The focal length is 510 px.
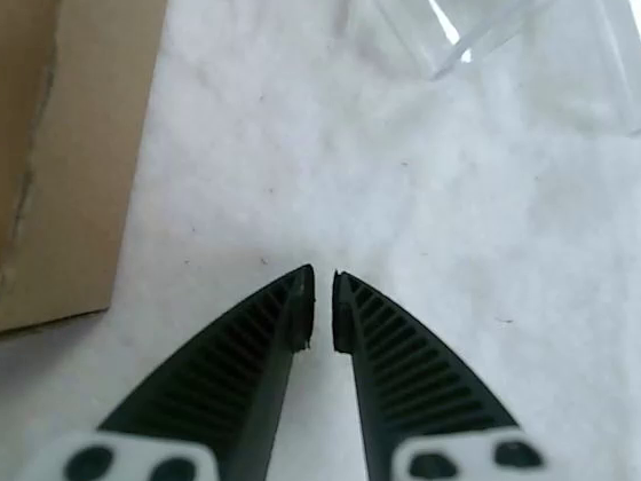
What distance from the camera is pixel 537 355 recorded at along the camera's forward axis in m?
0.174

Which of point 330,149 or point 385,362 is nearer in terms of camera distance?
point 385,362

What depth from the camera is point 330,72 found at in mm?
179

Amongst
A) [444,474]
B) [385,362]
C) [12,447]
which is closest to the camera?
[444,474]

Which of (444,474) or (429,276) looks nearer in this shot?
(444,474)

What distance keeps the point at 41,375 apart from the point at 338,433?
0.314 ft

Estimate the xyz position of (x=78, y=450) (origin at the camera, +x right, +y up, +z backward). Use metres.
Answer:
(-0.035, -0.031, -0.078)

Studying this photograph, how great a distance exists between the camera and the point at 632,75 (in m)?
0.180

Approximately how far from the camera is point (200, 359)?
0.340 feet

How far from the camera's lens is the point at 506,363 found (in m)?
0.175

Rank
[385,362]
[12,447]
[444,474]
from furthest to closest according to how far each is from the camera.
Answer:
[12,447], [385,362], [444,474]

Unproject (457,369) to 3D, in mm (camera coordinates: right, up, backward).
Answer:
(26, -25, -99)

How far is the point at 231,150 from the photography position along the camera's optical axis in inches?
6.94

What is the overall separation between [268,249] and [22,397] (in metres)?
0.089

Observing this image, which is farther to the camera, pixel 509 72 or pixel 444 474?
pixel 509 72

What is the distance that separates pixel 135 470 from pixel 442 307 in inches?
4.74

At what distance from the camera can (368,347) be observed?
109 mm

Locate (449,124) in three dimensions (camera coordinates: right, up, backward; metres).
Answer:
(0.045, 0.041, -0.178)

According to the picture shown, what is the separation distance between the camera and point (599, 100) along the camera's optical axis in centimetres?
18.0

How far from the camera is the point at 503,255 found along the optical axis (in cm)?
17.7

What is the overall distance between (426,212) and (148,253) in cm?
9.3

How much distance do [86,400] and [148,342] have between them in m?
0.025

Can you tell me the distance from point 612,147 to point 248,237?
5.21 inches
